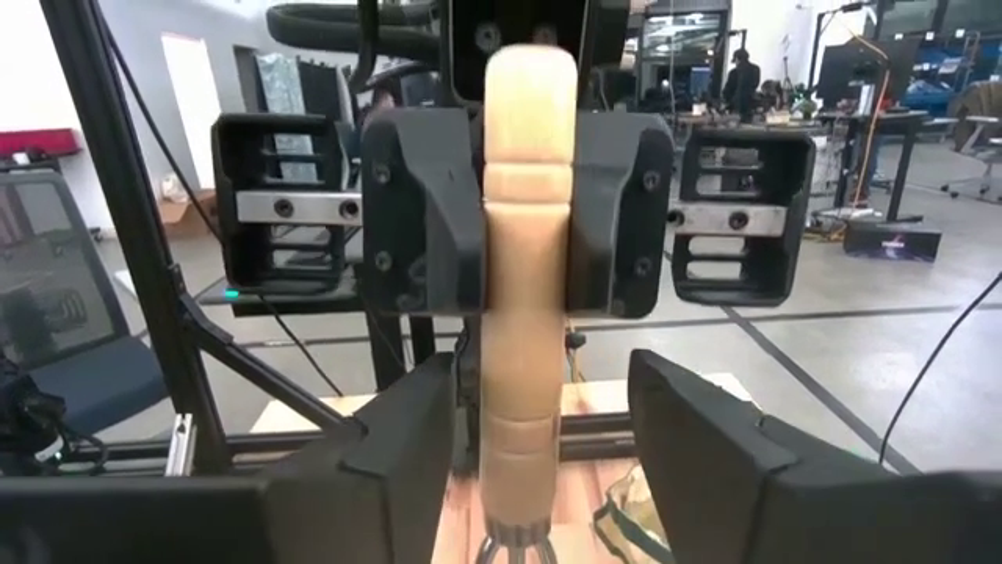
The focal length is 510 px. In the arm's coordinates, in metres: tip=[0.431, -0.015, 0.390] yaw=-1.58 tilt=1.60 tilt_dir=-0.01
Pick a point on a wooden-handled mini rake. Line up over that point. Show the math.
Wooden-handled mini rake: at (525, 235)
Spot straight below the gripper: (545, 371)
Gap right in the picture ≈ -0.004 m
Gap up in the picture ≈ -0.007 m (measured in the arm's xy plane; from this camera angle, the point appears above the landing spot)
Picture right, in the arm's axes = (cos(yaw), sin(yaw)) = (cos(-1.58), sin(-1.58)) = (-0.009, -1.000)
Picture up, in the arm's axes = (-sin(yaw), cos(yaw)) = (1.000, -0.009)
Move = gap right × picture right + gap up × picture up = -0.004 × (-0.009, -1.000) + (-0.007) × (1.000, -0.009) = (-0.007, 0.004) m
New position = tip + move = (0.431, -0.015) + (-0.007, 0.004) = (0.424, -0.011) m
Distance to move = √((-0.007)² + 0.004²) = 0.008 m
Lined up to begin with (within 0.02 m)? 0.008 < 0.02, so yes
